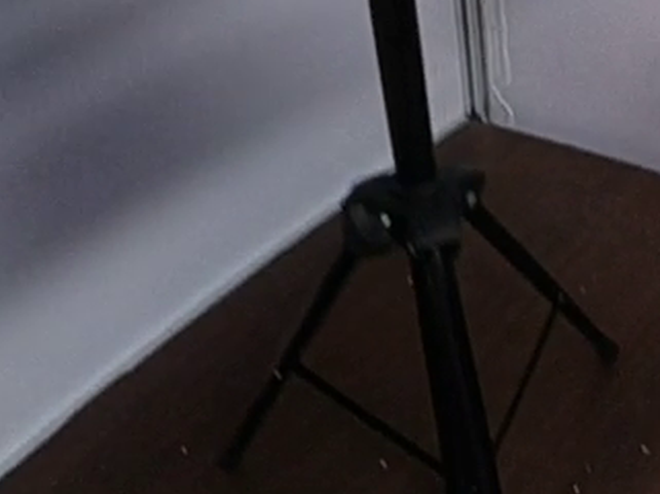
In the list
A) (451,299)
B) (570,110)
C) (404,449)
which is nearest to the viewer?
(451,299)

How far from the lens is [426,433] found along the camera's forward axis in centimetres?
53.8

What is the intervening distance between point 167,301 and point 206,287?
49mm

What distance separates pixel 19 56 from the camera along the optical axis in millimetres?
548

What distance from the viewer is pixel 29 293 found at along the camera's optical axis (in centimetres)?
61.2

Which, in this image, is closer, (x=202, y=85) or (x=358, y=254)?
(x=358, y=254)

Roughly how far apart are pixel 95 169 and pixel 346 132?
33.0 centimetres

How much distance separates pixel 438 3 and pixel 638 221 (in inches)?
15.91

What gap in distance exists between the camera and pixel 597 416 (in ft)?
1.681

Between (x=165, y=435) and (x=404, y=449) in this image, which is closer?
(x=404, y=449)

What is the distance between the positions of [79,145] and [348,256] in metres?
0.382

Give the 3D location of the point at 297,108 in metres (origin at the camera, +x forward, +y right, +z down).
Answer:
(0.780, -0.039, -0.158)

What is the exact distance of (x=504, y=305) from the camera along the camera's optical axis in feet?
2.108

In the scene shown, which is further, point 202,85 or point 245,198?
point 245,198

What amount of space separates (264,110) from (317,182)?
0.127 m

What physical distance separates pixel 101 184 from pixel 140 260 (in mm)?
93

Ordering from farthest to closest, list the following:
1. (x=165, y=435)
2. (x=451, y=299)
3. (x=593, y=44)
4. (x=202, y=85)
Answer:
(x=593, y=44), (x=202, y=85), (x=165, y=435), (x=451, y=299)

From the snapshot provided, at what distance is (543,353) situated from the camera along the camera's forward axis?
1.912 ft

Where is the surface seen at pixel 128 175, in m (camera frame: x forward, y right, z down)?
(0.656, -0.196, -0.071)

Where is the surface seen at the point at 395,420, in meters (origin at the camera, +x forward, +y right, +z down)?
(0.557, 0.054, 0.143)

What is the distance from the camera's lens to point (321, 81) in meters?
0.795

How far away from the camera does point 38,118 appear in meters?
0.576

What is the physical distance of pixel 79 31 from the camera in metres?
0.579
